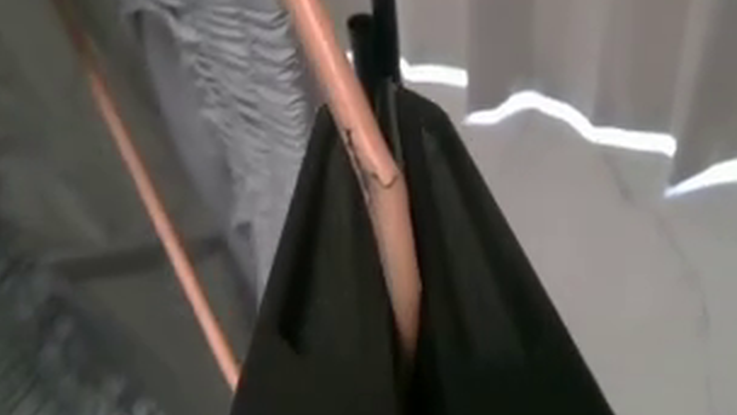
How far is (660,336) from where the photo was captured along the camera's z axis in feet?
4.295

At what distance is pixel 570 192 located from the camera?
1.507 metres

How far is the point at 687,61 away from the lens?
4.422ft

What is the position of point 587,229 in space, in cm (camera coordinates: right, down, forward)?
(38.9, 3.5, 145.2)

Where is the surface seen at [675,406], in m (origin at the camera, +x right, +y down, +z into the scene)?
(0.451, 0.291, 1.232)

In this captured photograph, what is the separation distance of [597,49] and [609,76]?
0.203 feet

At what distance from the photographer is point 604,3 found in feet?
4.485

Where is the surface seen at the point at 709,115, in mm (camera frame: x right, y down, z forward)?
(585, -163, 1391)

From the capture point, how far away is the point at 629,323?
52.22 inches

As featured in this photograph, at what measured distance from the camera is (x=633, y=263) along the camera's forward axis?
4.587ft

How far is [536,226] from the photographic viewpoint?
1466 millimetres

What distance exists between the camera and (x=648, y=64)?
1.415 meters

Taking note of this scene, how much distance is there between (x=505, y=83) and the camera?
1618 mm
